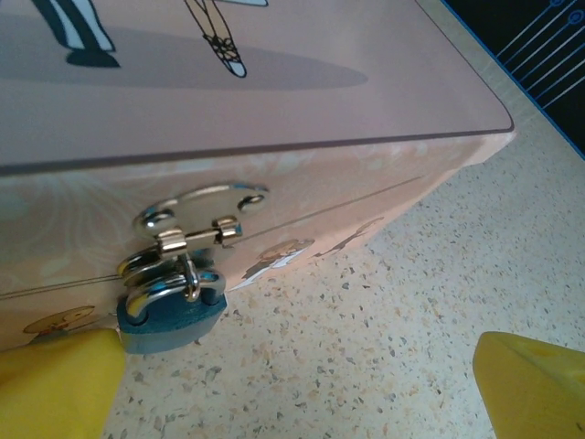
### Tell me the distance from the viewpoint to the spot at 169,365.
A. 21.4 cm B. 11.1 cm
B

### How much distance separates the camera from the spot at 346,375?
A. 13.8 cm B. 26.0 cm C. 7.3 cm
A

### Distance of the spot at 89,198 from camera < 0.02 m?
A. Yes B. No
B

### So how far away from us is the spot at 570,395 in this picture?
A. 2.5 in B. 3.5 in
A

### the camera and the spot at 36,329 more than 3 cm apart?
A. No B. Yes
B

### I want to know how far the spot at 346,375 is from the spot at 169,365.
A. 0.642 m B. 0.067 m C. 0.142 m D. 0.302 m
B

